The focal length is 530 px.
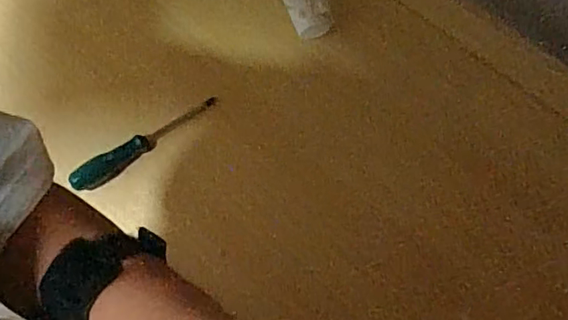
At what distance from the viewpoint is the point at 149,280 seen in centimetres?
29.6

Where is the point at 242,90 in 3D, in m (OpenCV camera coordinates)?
(-0.055, -0.093, 0.683)

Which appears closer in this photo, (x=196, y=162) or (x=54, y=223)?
(x=54, y=223)

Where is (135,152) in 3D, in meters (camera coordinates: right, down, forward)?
(-0.183, -0.010, 0.649)

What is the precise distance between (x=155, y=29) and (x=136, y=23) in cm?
2.9

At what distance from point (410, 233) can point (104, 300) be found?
0.467m

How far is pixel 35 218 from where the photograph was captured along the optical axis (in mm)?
318

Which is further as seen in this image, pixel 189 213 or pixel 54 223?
pixel 189 213

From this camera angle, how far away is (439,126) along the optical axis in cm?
66.4

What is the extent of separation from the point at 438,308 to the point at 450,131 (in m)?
0.220

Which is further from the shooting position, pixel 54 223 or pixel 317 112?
pixel 317 112

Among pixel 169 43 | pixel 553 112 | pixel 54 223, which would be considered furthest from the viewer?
pixel 169 43

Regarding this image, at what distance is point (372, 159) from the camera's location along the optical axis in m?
0.669

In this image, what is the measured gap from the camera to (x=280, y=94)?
0.675 metres

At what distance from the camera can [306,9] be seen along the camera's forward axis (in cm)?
68.1

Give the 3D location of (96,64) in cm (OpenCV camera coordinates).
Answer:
(-25.5, -13.1, 70.4)

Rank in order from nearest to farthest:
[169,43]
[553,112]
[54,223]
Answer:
[54,223]
[553,112]
[169,43]

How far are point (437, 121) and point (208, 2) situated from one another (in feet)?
1.156

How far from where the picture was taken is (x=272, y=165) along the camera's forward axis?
0.664 m

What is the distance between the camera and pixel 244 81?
68.7 centimetres

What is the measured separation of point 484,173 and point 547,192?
3.02 inches

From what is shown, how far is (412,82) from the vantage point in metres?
0.660

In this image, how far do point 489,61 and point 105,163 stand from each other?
0.487 m
